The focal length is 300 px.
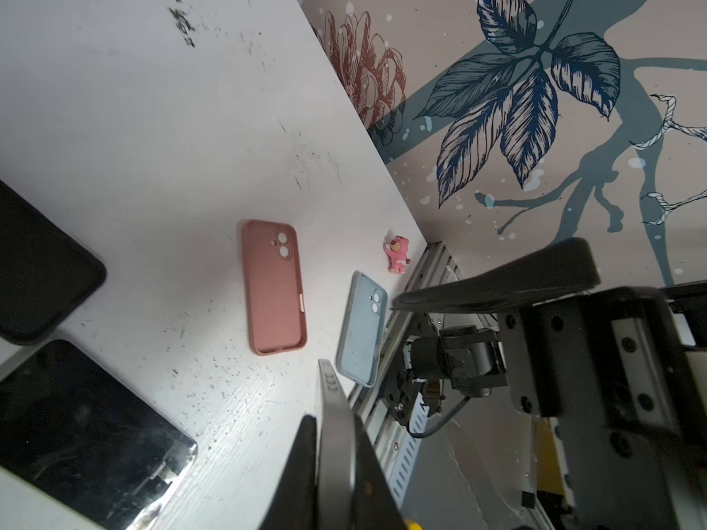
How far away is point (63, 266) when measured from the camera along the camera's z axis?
21.5cm

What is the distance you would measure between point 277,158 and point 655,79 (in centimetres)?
53.3

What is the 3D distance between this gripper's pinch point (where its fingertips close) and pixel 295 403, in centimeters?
27.6

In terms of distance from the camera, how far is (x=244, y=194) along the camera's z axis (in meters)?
0.356

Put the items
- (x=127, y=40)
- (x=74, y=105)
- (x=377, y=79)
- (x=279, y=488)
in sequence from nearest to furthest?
(x=279, y=488) < (x=74, y=105) < (x=127, y=40) < (x=377, y=79)

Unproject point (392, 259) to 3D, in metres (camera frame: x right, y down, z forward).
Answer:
(0.068, -0.011, 0.548)

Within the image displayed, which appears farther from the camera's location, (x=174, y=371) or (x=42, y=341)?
(x=174, y=371)

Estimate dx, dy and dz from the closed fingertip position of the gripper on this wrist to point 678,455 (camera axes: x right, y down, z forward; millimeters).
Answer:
(120, 12, 19)

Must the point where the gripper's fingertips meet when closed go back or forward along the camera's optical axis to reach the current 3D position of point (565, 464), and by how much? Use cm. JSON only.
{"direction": "forward", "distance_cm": 5.7}

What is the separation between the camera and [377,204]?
571mm

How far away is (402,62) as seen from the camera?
0.570 m

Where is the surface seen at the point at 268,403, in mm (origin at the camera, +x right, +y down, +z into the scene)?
(-93, 141, 320)

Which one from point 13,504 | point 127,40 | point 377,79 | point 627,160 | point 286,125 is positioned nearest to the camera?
point 13,504

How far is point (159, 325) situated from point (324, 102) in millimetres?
438

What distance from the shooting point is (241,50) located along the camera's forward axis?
1.338 ft

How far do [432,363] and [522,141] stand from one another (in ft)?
1.308

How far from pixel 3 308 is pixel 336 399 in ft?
0.849

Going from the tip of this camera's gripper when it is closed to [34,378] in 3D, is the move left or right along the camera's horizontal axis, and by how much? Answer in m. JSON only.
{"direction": "left", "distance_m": 0.209}

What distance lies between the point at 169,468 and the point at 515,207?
661 millimetres

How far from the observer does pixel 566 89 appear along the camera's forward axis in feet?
1.596

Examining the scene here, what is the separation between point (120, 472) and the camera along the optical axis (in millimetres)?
213

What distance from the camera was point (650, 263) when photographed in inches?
22.61

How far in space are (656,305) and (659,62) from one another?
0.502 m

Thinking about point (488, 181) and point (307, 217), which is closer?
point (307, 217)

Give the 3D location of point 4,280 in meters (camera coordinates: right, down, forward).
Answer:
(-0.246, 0.010, 0.190)

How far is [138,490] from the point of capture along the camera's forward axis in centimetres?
22.1

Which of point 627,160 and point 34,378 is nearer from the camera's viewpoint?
point 34,378
